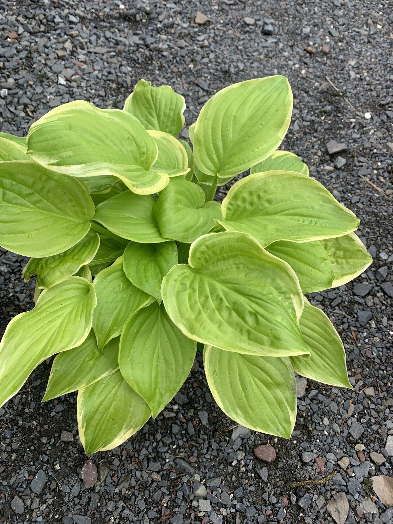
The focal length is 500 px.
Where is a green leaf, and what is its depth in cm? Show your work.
Position in the image: (236, 297)
Edges: (174, 266), (307, 350)
Apparent size = √((307 - 174)² + (350 - 266)²) = 157 px
Physical size ≈ 15.6 cm
Distance = focal length × physical size / apparent size = 500 × 15.6 / 157 = 49.7 cm
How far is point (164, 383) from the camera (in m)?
0.592
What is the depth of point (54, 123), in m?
0.512
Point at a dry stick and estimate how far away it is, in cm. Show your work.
Position in the image: (312, 481)
Edges: (289, 486), (336, 472)
Apparent size = √((336 - 289)² + (486 - 472)²) = 49 px
Physical size ≈ 6.4 cm
Distance = focal length × physical size / apparent size = 500 × 6.4 / 49 = 65.3 cm
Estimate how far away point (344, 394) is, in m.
0.730
